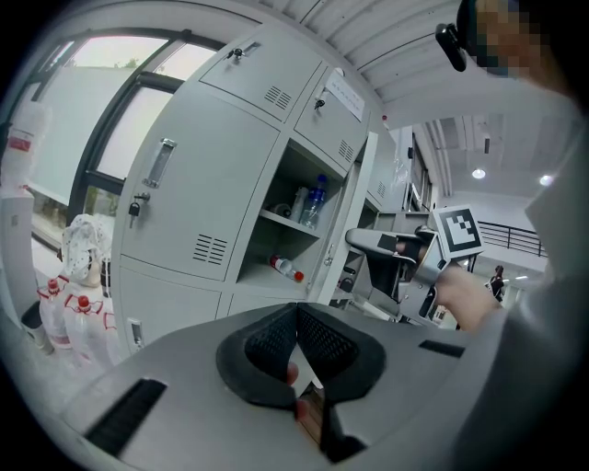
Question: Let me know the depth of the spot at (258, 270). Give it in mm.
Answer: Approx. 494 millimetres

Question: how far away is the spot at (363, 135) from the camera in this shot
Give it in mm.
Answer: Approx. 489 millimetres

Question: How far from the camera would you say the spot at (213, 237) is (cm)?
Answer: Approx. 28.9 centimetres

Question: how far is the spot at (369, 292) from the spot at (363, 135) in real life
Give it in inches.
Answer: Approx. 27.1 inches

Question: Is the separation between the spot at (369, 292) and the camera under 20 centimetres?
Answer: No

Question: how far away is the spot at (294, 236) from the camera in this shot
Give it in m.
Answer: Approx. 0.651 metres

